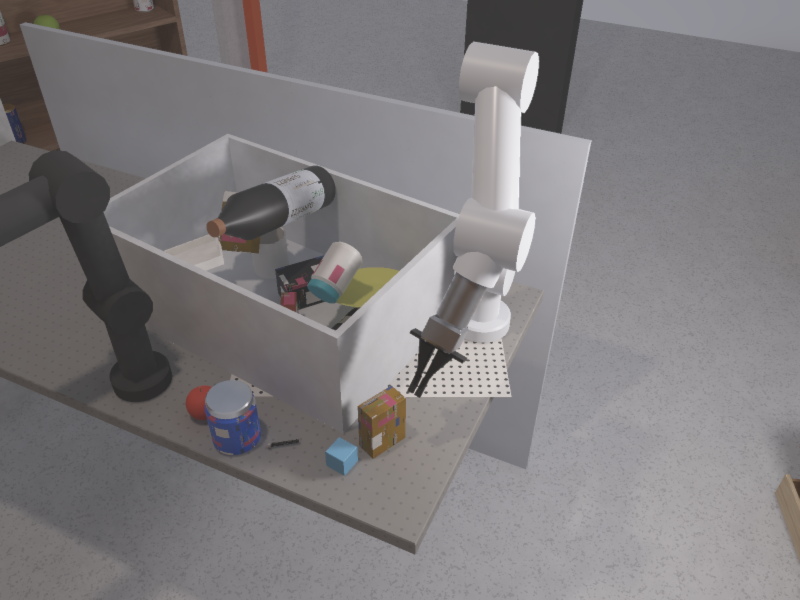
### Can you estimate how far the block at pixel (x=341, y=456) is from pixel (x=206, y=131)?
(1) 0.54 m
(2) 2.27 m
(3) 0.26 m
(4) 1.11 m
4

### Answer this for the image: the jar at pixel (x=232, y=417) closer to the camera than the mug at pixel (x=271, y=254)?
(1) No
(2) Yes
2

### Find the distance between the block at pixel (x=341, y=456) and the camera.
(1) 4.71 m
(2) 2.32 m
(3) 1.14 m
3

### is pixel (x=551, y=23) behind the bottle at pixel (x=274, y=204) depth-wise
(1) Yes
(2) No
1

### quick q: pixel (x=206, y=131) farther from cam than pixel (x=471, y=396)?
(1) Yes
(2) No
1

